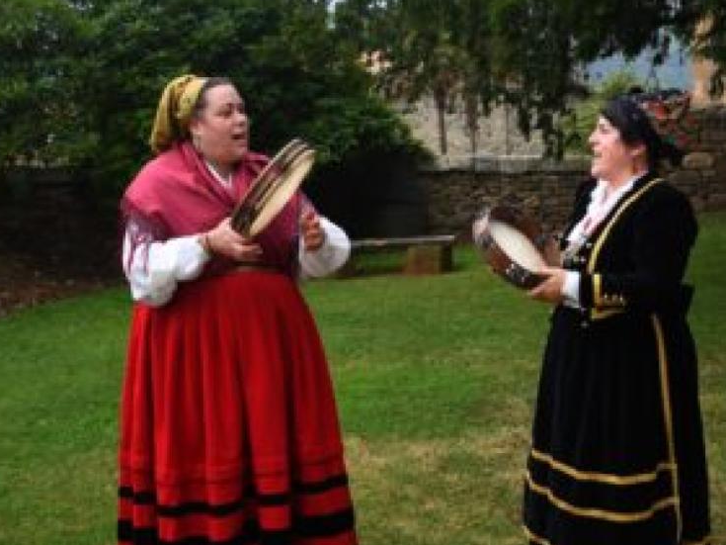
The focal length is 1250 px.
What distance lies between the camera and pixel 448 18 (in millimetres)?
9401

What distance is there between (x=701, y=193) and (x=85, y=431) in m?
10.4

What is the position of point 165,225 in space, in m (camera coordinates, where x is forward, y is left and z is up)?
(4.07, 0.64, 0.15)

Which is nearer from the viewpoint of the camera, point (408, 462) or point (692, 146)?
point (408, 462)

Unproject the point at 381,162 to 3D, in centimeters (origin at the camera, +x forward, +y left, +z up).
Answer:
(1606, -24, 141)

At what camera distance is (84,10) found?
14.4 m

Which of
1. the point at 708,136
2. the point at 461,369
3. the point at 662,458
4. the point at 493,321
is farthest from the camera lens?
the point at 708,136

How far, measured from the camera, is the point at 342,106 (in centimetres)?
1478

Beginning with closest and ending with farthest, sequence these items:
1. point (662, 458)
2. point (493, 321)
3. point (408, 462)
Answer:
point (662, 458), point (408, 462), point (493, 321)

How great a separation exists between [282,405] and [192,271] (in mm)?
532

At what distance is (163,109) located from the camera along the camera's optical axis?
4.21 m

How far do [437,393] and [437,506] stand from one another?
2.14 meters

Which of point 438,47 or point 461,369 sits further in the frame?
point 438,47

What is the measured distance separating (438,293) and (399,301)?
0.48 meters

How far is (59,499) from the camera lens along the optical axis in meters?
6.10

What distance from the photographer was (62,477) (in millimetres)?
6460

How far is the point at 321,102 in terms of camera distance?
47.8 feet

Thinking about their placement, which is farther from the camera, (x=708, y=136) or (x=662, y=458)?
(x=708, y=136)

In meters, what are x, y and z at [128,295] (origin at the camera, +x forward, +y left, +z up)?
(12.34, 2.28, -0.22)

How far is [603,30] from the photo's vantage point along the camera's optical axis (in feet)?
31.1

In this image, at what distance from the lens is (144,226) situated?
4.06 meters

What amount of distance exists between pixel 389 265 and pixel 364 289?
1739mm

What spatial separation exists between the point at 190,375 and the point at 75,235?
1046cm
